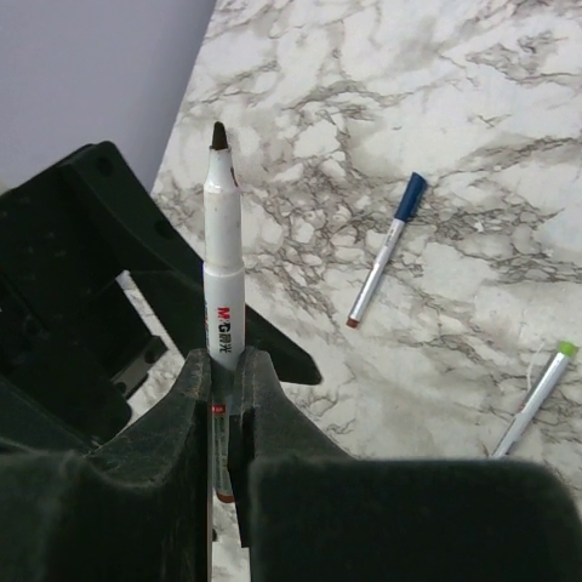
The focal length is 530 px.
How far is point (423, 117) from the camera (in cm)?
45.7
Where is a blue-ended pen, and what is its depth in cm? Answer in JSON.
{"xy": [417, 184], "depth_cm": 43.7}
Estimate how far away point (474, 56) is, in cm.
43.5
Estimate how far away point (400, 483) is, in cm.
3.3
